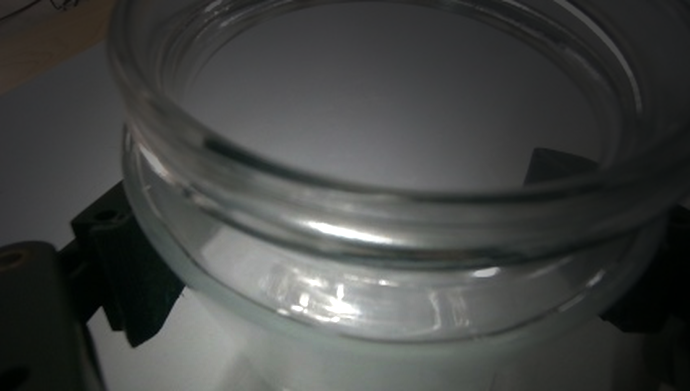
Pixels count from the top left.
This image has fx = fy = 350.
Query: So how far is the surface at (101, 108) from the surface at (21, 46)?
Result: 13.4 cm
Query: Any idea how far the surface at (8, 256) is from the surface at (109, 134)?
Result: 15.0 cm
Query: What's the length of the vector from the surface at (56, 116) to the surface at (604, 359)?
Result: 28.6 cm
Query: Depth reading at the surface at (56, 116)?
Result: 20.2 cm
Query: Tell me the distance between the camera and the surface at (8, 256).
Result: 6.8 cm
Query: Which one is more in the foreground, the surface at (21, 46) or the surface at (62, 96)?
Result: the surface at (62, 96)
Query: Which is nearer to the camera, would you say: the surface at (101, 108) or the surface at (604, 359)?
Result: the surface at (604, 359)
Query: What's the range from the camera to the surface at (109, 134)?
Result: 19.5 cm
